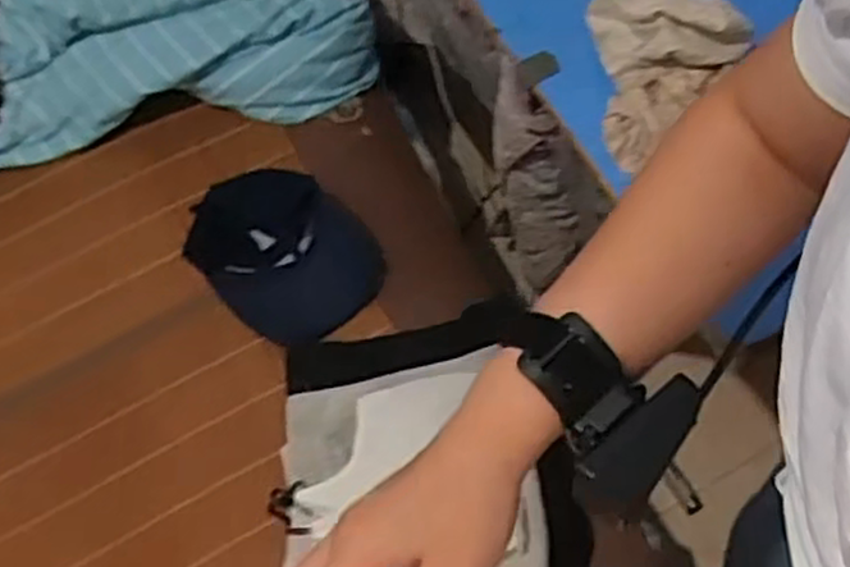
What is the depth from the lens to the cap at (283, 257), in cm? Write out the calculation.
Opposite edges: (214, 185), (350, 322)
Physical span across the view: about 22.2 cm
Span in pixels = sqrt((350 - 214)^2 + (322 - 185)^2) = 193 px
Focal length: about 940 px
Depth = focal length * physical span / span in pixels = 940 * 22.2 / 193 = 108.1 cm
